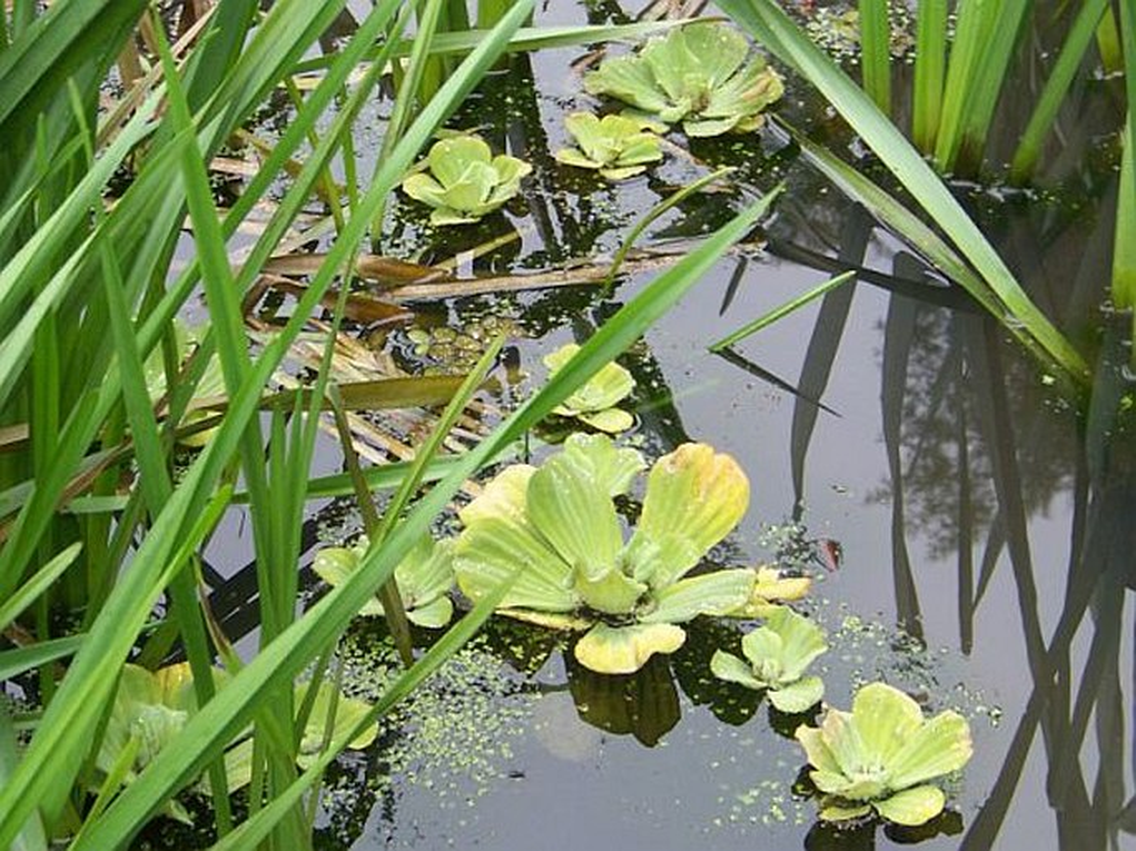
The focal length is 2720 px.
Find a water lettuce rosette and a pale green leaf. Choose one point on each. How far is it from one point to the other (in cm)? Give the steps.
Water lettuce rosette: at (597, 554), depth ≈ 146.8 cm
Pale green leaf: at (690, 506), depth ≈ 147.5 cm
Offset across the image ≈ 5.7 cm
Depth offset = 147.5 - 146.8 = 0.7 cm
Distance = sqrt(offset across the image^2 + depth offset^2) = sqrt(5.7^2 + 0.7^2) = 5.7 cm
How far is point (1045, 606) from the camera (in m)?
1.453
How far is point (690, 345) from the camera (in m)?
1.644
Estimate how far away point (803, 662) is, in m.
1.396
